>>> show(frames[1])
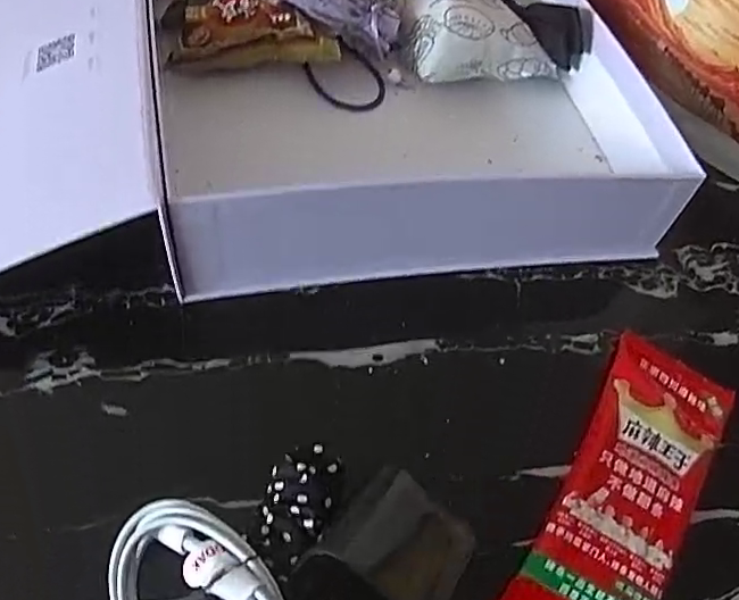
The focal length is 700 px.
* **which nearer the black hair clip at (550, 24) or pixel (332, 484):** pixel (332, 484)
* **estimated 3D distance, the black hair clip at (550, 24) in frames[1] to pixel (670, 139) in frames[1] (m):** 0.109
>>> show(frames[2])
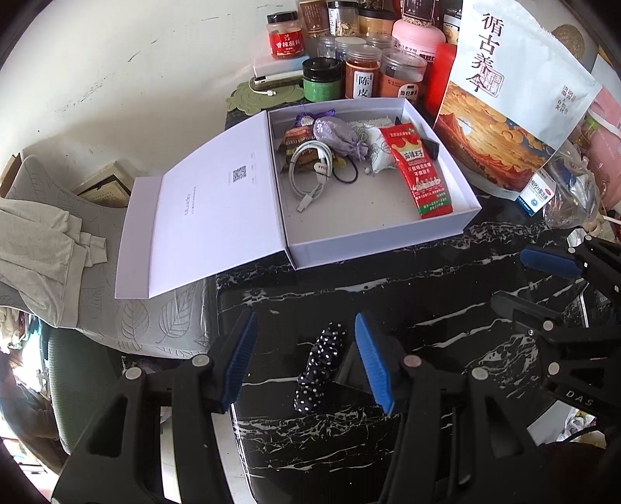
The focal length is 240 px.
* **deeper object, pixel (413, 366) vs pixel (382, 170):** pixel (382, 170)
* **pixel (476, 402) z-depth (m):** 0.049
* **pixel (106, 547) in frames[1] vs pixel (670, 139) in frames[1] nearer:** pixel (106, 547) in frames[1]
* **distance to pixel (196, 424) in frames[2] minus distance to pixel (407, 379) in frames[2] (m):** -0.021
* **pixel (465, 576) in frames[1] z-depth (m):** 0.266
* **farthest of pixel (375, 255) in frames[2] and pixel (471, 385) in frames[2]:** pixel (375, 255) in frames[2]
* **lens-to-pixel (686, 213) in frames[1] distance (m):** 0.411
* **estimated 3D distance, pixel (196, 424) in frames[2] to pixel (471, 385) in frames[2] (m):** 0.084
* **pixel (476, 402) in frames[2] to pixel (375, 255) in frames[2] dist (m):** 0.260
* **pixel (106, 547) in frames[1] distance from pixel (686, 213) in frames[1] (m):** 0.381
